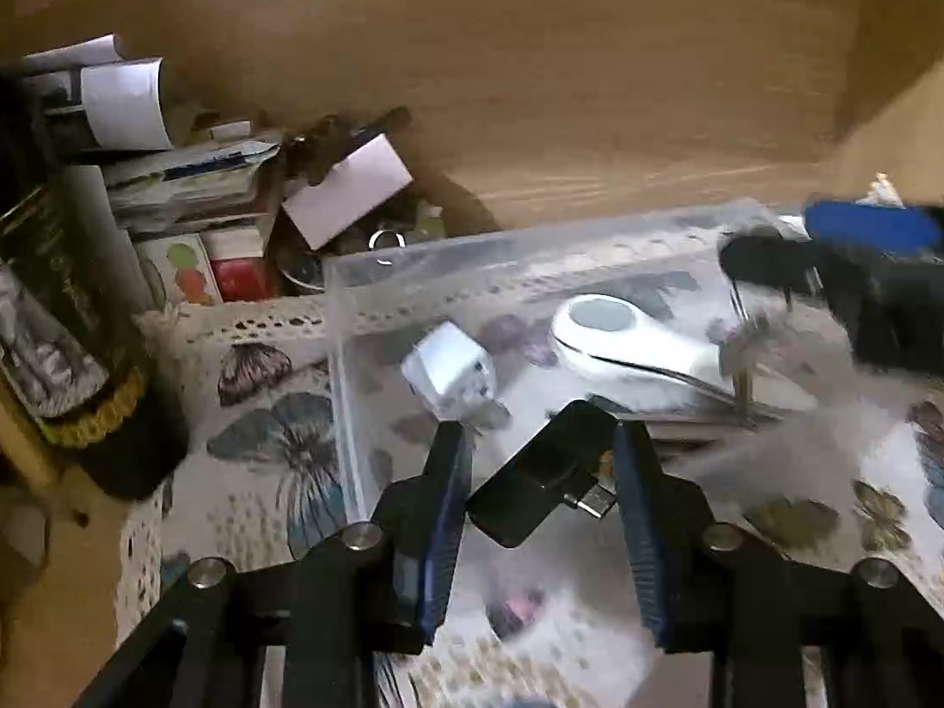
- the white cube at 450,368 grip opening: 3.8 centimeters
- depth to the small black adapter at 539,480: 12.3 centimeters
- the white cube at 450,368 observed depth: 24.2 centimeters
